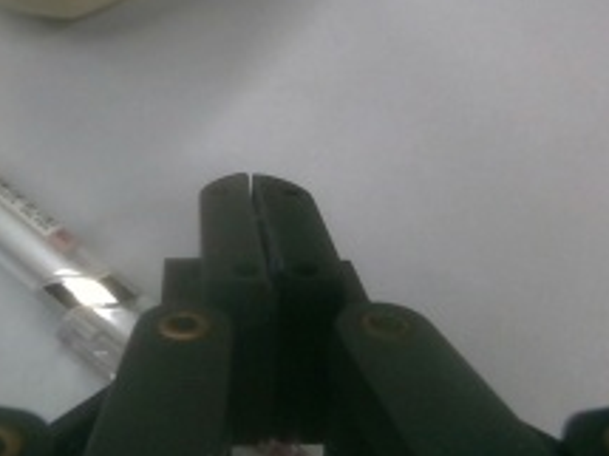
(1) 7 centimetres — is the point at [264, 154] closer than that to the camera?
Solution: No
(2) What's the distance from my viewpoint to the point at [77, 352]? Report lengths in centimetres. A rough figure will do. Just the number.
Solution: 10
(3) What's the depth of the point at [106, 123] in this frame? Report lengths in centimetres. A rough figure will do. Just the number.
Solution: 11
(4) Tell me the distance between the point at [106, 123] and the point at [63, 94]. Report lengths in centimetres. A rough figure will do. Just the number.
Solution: 1
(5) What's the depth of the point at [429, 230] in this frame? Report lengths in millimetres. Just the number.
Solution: 127
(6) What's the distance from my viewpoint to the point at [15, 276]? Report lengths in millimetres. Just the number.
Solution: 100
